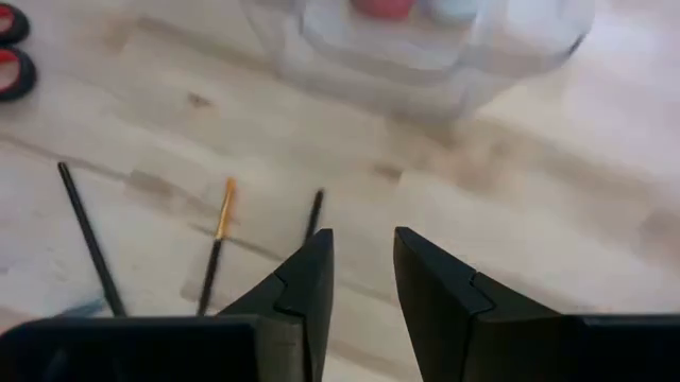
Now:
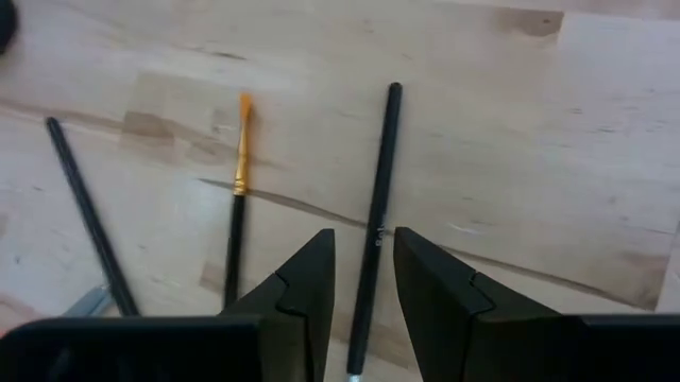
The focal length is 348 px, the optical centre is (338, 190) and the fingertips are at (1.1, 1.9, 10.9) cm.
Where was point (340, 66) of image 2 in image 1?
[292, 172]
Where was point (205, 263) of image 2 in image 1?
[187, 281]
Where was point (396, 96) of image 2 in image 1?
[322, 197]
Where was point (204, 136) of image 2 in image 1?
[197, 199]
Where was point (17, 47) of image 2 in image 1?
[32, 100]
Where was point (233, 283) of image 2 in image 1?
[206, 297]
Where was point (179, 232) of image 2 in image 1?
[167, 259]
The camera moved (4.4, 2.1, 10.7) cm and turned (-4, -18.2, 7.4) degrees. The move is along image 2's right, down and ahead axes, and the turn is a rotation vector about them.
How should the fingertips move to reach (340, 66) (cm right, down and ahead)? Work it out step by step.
In image 1: (292, 172)
Lens distortion: small
Without the rotation = (292, 172) rotated by (4, 18.2, -7.4) degrees = (400, 146)
Parallax in y = 146 - 66 = 80 px
Pixels from centre = 146 - 190 = -44 px
Depth = (focal length * move down - pixels from centre * move ahead) / parallax = (348 * 2.1 - (-44) * 10.7) / 80 = (730.8 - (-470.8)) / 80 = 1201.6 / 80 = 15.0 cm
Right of the camera = (x - centre x) * depth / focal length = (340 - 338) * 15.0 / 348 = 0.1 cm
Down from the camera = (y - centre y) * depth / focal length = (66 - 190) * 15.0 / 348 = -5.3 cm
Offset = (right, down, depth) - fingertips = (0.1, -5.3, 15.0) - (1.1, 1.9, 10.9) = (-1.0, -7.2, 4.1) cm
Would closing now pinch that exact spot? no
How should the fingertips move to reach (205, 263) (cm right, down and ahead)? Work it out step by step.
In image 1: (187, 281)
Lens distortion: small
Without the rotation = (187, 281) rotated by (4, 18.2, -7.4) degrees = (317, 260)
Parallax in x = 317 - 205 = 112 px
Pixels from centre = 317 - 338 = -21 px
Depth = (focal length * move right - pixels from centre * move ahead) / parallax = (348 * 4.4 - (-21) * 10.7) / 112 = (1531.2 - (-224.7)) / 112 = 1755.9 / 112 = 15.7 cm
Right of the camera = (x - centre x) * depth / focal length = (205 - 338) * 15.7 / 348 = -6.0 cm
Down from the camera = (y - centre y) * depth / focal length = (263 - 190) * 15.7 / 348 = 3.3 cm
Offset = (right, down, depth) - fingertips = (-6.0, 3.3, 15.7) - (1.1, 1.9, 10.9) = (-7.1, 1.4, 4.8) cm
Would closing now pinch that exact spot? no
